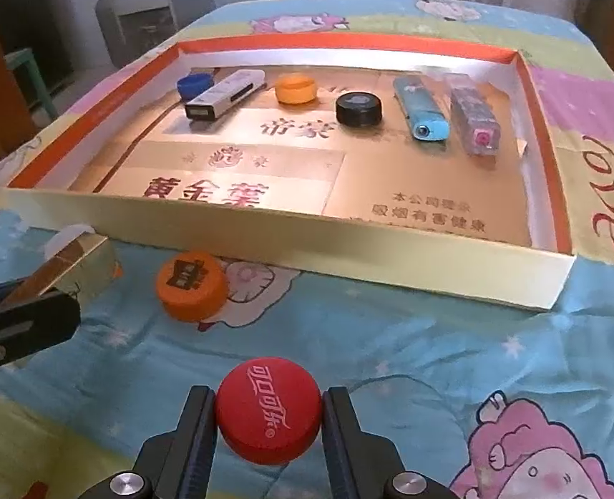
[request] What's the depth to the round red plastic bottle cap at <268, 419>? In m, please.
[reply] about 0.110 m
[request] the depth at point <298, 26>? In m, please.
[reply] about 0.470 m
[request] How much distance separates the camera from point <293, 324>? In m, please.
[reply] about 0.172 m
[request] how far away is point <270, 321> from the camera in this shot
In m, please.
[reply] about 0.174 m
